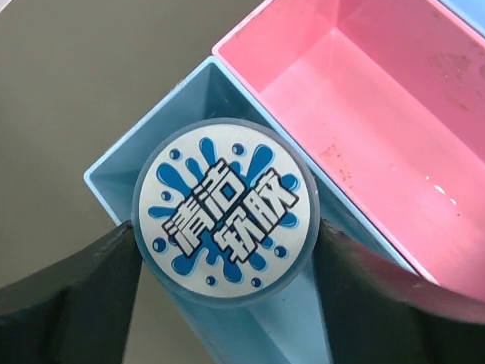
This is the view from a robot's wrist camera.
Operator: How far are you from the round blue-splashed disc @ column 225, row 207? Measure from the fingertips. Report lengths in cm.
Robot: It measures 1.9 cm.
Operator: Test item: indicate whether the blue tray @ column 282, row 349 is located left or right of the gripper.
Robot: Should be right.
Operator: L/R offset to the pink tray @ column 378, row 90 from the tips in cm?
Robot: Looks like 7.8 cm right.
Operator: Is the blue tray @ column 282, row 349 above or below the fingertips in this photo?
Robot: The blue tray @ column 282, row 349 appears below the fingertips in the photo.
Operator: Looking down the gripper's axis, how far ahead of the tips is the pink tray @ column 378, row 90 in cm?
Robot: 8.3 cm more.
